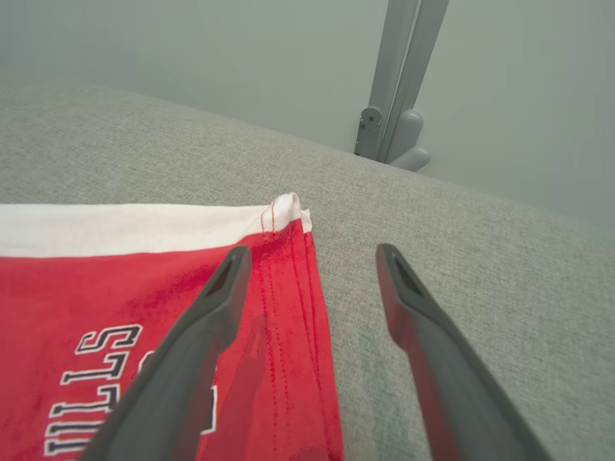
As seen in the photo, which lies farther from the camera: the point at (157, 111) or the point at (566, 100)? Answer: point at (566, 100)
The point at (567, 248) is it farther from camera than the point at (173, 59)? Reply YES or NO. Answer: NO.
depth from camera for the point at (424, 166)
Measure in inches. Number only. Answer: 19.0
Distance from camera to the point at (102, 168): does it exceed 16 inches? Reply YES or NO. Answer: NO.
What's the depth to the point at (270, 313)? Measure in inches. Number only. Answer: 5.4
